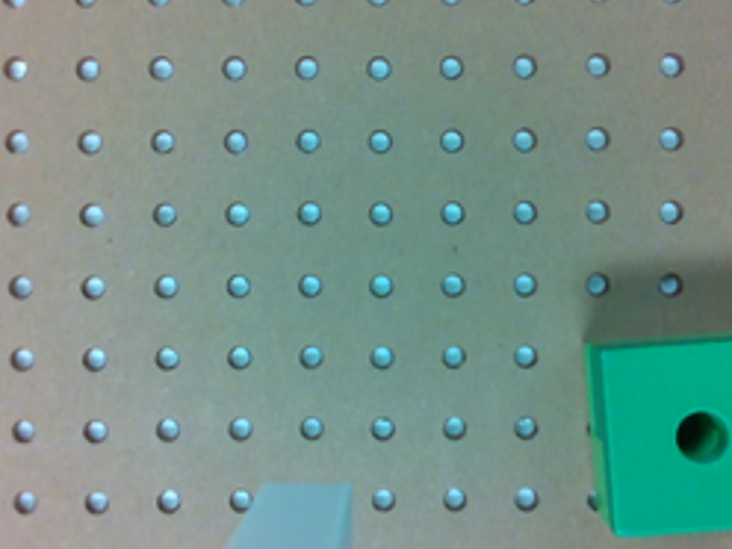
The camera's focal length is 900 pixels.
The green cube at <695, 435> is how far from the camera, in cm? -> I'd estimate 30.1 cm.
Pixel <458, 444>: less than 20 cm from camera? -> no
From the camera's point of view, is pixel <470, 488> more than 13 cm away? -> yes
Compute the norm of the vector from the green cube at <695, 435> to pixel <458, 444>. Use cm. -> Somewhere around 7.9 cm.
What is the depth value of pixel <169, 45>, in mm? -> I'd say 315 mm.
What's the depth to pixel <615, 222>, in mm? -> I'd estimate 312 mm.
